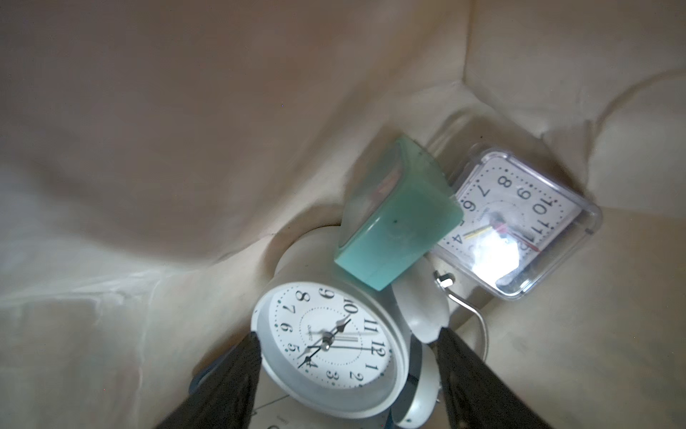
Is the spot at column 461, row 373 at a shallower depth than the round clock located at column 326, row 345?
Yes
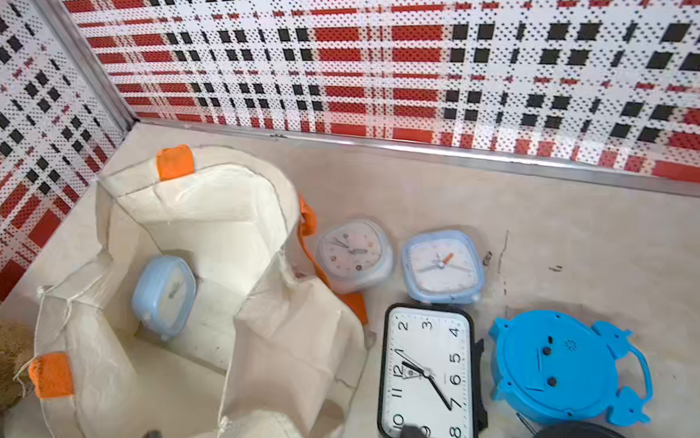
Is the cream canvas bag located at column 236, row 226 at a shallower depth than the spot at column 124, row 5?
Yes
